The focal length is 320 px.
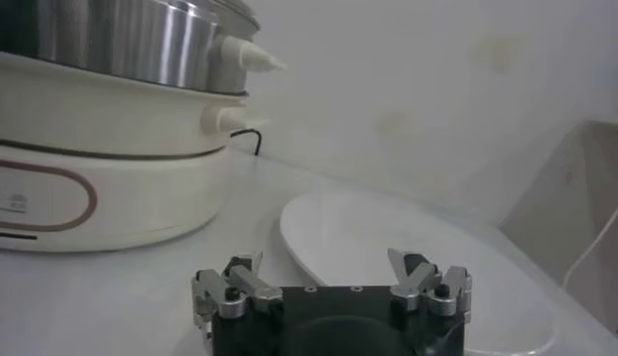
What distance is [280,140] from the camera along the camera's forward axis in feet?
2.172

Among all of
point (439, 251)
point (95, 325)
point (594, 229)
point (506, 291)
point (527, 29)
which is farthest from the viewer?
point (594, 229)

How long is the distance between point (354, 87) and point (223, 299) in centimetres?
54.2

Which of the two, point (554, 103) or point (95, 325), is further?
point (554, 103)

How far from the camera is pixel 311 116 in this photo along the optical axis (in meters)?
0.642

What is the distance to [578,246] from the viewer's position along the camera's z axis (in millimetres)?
648

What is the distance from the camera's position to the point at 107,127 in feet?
0.737

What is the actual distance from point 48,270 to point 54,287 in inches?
0.90

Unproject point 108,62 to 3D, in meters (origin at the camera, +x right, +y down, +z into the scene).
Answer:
(-0.135, -0.079, 0.211)

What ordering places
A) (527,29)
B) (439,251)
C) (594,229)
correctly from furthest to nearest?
(594,229) → (527,29) → (439,251)

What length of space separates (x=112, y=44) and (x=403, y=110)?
516 millimetres

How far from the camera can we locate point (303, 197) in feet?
1.408

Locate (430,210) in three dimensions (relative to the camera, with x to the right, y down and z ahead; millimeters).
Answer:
(232, 56, 630)

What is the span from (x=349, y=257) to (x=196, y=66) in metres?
0.248

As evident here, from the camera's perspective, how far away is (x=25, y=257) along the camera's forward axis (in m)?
0.245

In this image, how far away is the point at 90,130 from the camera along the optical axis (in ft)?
0.722

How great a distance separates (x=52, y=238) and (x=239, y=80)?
0.204 meters

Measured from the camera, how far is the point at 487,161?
63.1 cm

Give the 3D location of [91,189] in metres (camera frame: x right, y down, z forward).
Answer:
(-0.162, 0.005, 0.232)

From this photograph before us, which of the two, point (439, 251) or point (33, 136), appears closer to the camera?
point (33, 136)

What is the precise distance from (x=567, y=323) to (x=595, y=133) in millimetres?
425

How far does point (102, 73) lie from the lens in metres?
0.210

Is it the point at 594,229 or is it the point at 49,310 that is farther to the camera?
the point at 594,229
